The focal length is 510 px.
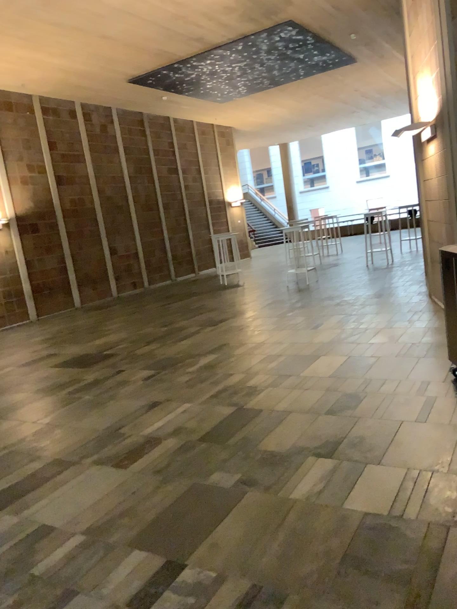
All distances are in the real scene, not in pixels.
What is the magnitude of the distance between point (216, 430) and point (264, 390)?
81 cm

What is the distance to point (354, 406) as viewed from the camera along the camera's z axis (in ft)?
11.9

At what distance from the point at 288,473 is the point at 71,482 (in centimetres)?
133

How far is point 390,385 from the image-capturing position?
155 inches

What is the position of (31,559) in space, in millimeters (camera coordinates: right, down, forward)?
(-952, 1231, 2426)

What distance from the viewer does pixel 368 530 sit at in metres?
2.24

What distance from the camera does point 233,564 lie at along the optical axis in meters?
2.16

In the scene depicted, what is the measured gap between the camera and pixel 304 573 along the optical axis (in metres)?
2.04

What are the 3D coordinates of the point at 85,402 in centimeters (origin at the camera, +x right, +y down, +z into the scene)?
(-131, 91, 462)

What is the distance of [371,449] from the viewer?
297cm

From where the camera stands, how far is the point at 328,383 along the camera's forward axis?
4.20 meters

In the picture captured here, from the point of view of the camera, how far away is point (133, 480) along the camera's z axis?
3023 mm

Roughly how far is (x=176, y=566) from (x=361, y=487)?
101 centimetres

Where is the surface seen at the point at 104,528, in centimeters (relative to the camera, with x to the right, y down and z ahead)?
(-63, 114, 257)

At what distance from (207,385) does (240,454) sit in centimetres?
151

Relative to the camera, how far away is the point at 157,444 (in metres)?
3.49

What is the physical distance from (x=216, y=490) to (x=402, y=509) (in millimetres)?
974
